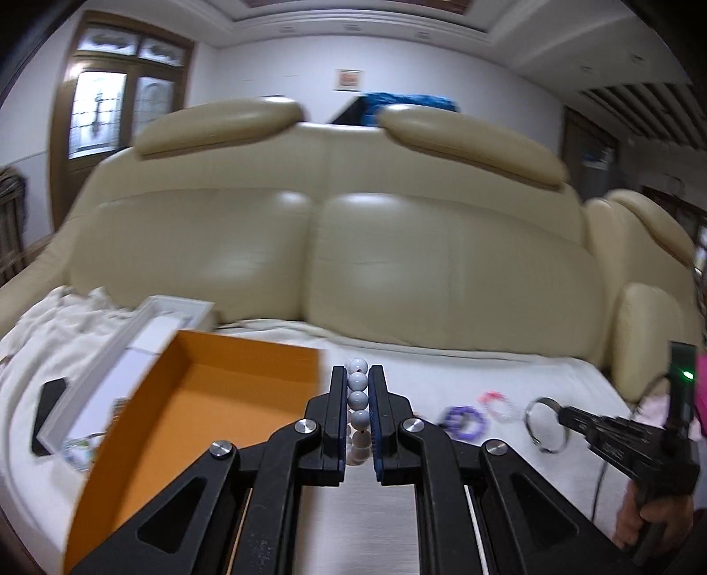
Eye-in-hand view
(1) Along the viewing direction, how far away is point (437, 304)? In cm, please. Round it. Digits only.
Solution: 42
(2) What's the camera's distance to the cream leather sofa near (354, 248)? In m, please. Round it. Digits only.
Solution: 0.46
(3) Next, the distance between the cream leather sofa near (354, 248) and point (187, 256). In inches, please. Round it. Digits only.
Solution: 12
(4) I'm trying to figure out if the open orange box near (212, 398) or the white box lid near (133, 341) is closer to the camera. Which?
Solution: open orange box
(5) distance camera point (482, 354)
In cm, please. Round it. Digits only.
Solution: 42
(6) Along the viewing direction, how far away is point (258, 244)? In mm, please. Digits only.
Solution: 458
